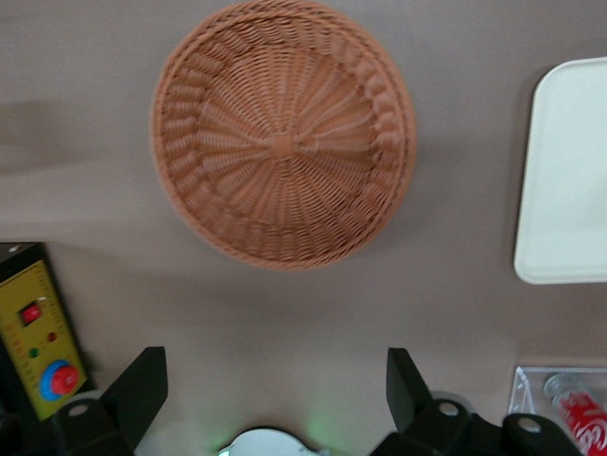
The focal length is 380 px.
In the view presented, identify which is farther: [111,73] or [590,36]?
[111,73]

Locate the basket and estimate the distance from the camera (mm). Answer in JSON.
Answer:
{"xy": [283, 141], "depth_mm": 449}

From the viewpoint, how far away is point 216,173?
0.473 meters

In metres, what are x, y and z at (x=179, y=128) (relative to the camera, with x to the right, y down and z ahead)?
(-0.144, -0.116, 0.437)

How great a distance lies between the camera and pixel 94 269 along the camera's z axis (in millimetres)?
567

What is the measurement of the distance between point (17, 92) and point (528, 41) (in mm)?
604

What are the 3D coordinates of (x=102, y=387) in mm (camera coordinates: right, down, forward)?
(-357, 284, 662)

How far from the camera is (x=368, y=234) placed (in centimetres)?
43.3

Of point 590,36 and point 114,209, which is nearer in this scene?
point 590,36

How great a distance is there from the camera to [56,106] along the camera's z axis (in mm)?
479

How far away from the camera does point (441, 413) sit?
0.100 metres

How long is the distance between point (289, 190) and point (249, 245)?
0.283 ft

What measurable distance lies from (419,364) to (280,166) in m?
0.364

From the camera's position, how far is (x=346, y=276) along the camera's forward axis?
0.521 meters

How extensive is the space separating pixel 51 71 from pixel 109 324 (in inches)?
14.77

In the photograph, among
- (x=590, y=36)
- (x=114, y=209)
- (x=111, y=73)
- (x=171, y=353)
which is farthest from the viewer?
(x=171, y=353)

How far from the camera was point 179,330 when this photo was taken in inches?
23.32

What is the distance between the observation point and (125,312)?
59.1 cm
